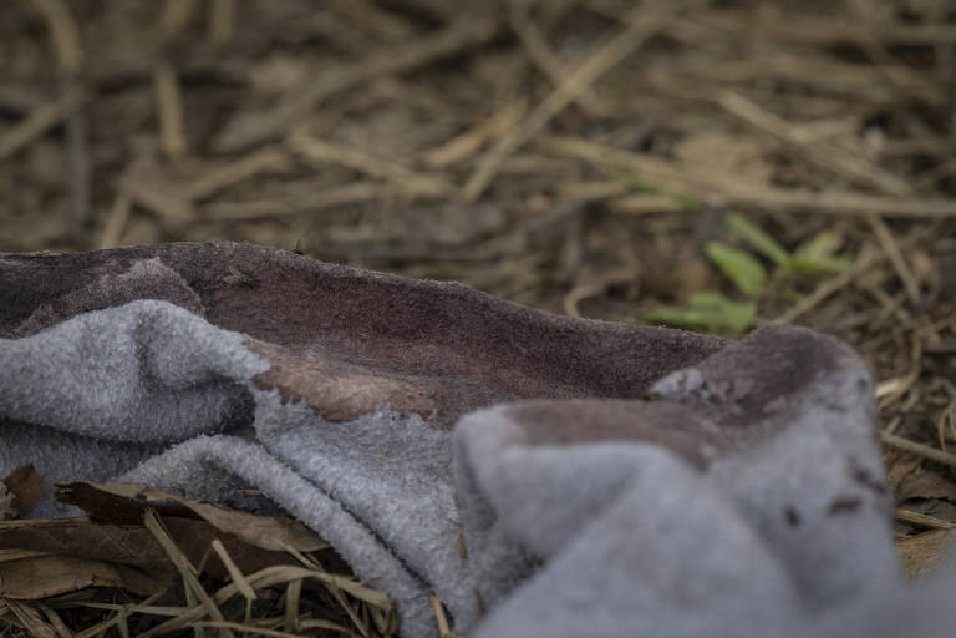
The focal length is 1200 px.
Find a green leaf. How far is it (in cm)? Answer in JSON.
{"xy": [706, 314], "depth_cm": 37.1}
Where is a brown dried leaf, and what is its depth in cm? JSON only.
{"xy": [184, 509], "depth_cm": 25.9}
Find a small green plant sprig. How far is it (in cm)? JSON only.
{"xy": [742, 271], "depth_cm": 39.7}
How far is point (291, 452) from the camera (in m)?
0.259
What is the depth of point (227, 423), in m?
0.271
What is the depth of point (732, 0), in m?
0.557
